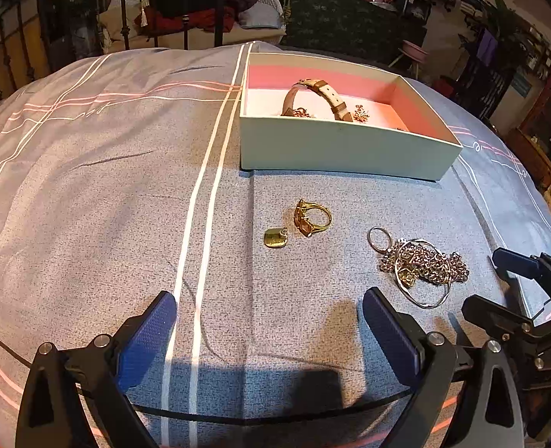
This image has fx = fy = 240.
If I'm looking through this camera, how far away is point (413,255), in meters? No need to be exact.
0.14 meters
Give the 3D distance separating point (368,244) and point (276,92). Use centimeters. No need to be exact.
21 centimeters
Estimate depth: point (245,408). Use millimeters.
83 millimeters
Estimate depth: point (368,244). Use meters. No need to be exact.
0.15 meters
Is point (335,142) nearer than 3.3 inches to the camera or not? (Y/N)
N
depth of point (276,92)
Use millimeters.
252 millimeters
